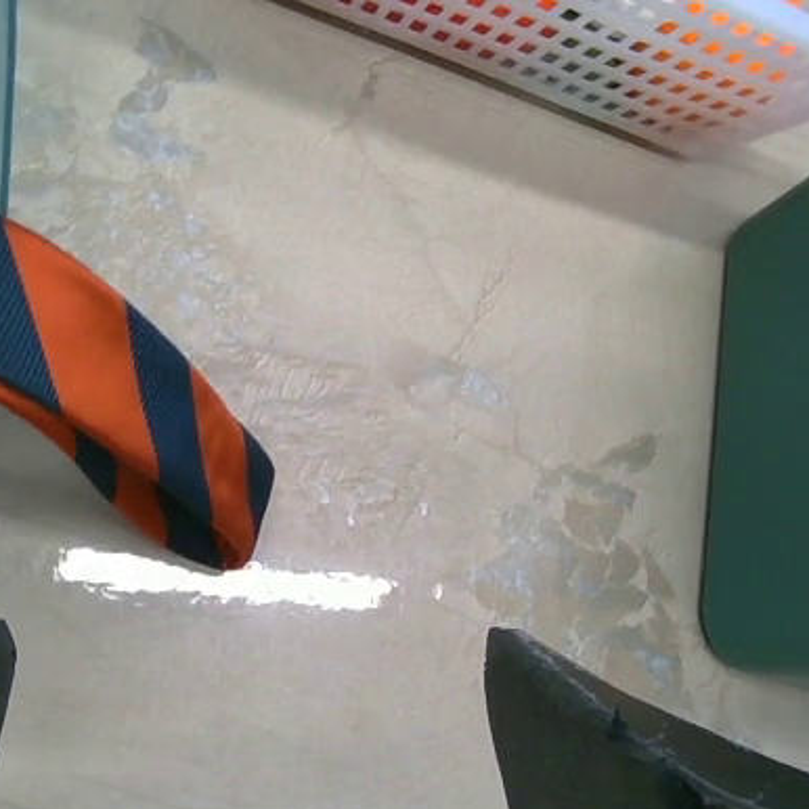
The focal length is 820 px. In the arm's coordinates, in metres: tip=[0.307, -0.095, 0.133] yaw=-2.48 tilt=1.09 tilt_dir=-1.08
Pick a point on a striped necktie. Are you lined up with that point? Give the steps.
Striped necktie: at (24, 315)
Spot straight below the gripper: (137, 664)
Error right in the image ≈ -0.042 m
Error up in the image ≈ 0.073 m
Image right, in the arm's axes = (cos(yaw), sin(yaw)) = (cos(-2.48), sin(-2.48)) = (-0.789, -0.614)
Image up, in the arm's axes = (-sin(yaw), cos(yaw)) = (0.614, -0.789)
Move = error right × image right + error up × image up = -0.042 × (-0.789, -0.614) + 0.073 × (0.614, -0.789) = (0.078, -0.032) m
Goal = tip + move = (0.307, -0.095) + (0.078, -0.032) = (0.385, -0.127) m
Length of the move = √(0.078² + (-0.032)²) = 0.084 m
Lined up (within 0.02 m)? 0.084 ≥ 0.02, so no
